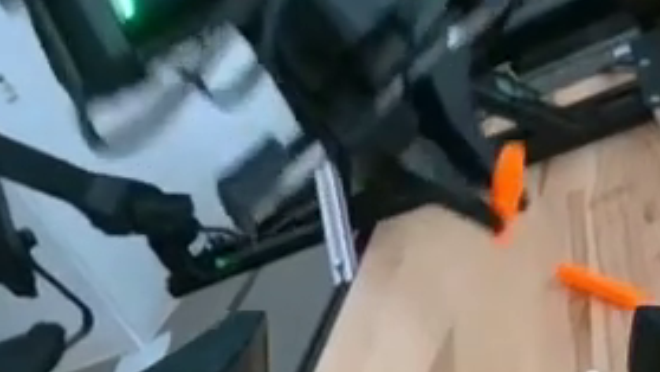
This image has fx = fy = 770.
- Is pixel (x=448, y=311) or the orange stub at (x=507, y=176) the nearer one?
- the orange stub at (x=507, y=176)
